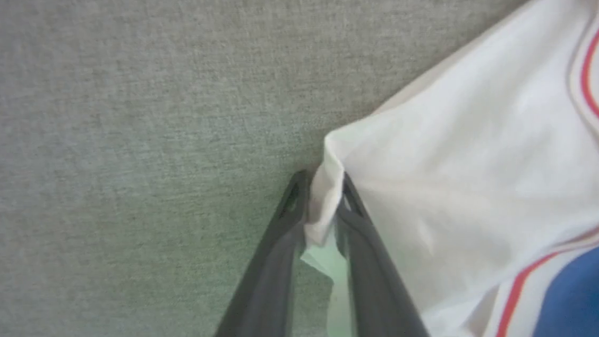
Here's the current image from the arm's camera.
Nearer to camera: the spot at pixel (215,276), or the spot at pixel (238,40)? The spot at pixel (238,40) is closer to the camera.
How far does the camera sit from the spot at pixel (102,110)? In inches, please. That's 3.4 in.
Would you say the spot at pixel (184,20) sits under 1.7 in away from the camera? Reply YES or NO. NO
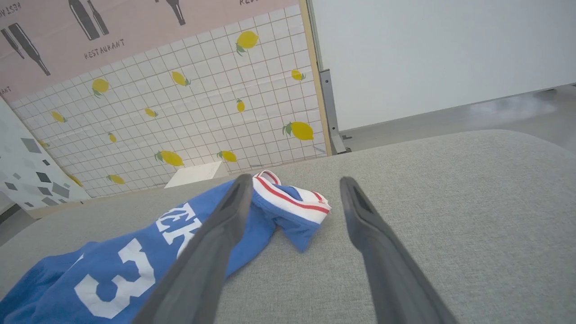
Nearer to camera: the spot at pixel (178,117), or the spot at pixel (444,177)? The spot at pixel (444,177) is closer to the camera.
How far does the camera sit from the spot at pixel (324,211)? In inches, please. That's 9.2 in.
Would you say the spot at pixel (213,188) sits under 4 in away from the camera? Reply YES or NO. NO
